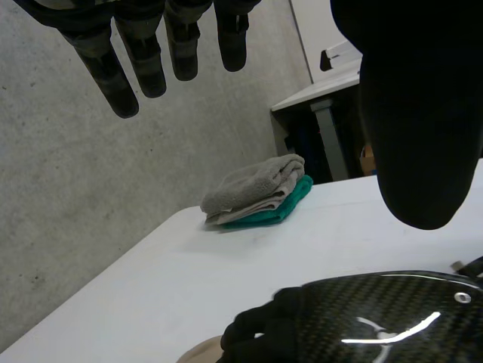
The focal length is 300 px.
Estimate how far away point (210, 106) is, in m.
1.222
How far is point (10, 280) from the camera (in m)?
0.554
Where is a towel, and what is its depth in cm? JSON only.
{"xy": [250, 184], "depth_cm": 59.0}
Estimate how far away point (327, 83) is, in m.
1.988
